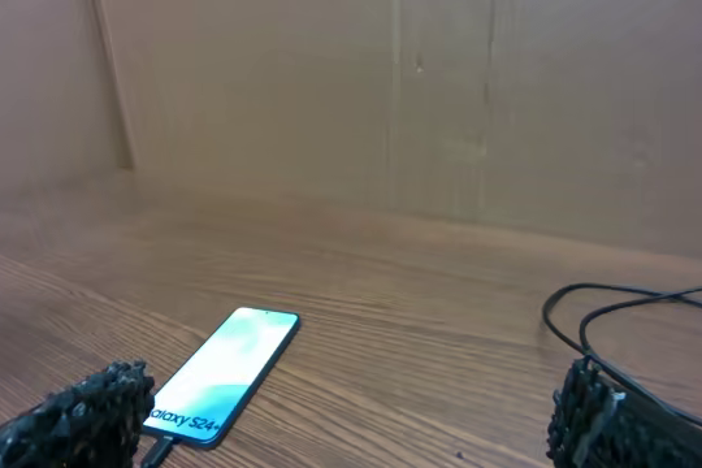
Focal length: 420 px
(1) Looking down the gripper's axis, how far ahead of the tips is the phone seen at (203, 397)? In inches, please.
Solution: 7.1
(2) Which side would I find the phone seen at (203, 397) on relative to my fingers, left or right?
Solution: left
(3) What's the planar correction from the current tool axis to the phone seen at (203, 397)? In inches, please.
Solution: 4.9 to the left, 7.5 down
